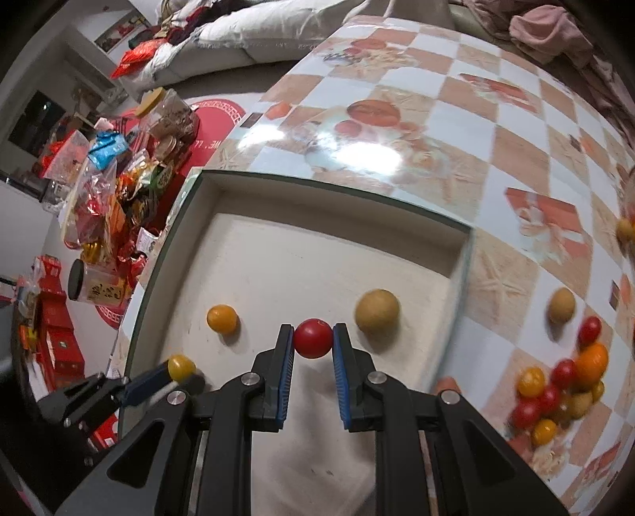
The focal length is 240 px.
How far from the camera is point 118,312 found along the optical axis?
508mm

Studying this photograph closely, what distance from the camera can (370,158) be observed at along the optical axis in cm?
18.0

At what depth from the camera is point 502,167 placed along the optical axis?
146 millimetres

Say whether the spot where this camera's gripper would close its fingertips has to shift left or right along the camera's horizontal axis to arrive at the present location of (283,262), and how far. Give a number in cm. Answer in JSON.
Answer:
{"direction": "left", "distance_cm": 2.1}

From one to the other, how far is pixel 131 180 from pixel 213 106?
34.7 centimetres

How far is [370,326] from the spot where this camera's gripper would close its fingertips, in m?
0.032

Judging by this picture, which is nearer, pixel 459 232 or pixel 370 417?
pixel 370 417

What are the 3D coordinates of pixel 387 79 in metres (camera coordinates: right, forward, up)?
(0.084, 0.199, 0.211)

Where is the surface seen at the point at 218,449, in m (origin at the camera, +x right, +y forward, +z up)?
(-0.023, 0.046, -0.045)

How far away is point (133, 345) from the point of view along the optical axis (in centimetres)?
16.0

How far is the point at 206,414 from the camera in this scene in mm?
64

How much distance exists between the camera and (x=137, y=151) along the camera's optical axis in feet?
1.801

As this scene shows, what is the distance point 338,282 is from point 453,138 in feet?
0.531

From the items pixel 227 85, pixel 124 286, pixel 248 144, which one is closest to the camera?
pixel 248 144

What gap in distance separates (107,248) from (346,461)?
66.6 centimetres

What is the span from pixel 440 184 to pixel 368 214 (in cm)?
6.8

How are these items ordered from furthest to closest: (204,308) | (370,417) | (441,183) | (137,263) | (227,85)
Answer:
(227,85) > (137,263) > (204,308) > (441,183) > (370,417)

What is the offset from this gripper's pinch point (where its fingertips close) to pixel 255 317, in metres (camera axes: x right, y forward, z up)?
(-0.041, 0.040, 0.003)

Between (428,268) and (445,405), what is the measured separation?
4.09 inches

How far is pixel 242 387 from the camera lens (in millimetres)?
72

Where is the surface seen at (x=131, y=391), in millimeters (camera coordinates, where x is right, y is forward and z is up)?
(-126, 120, -84)

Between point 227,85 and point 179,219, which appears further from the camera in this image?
point 227,85

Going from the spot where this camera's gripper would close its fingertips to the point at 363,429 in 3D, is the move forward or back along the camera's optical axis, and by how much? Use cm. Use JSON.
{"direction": "back", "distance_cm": 6.4}

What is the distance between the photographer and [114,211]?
1.341 ft

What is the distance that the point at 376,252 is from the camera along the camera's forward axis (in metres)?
0.159

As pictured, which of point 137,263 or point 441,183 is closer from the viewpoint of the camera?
point 441,183

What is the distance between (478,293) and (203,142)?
0.684 meters
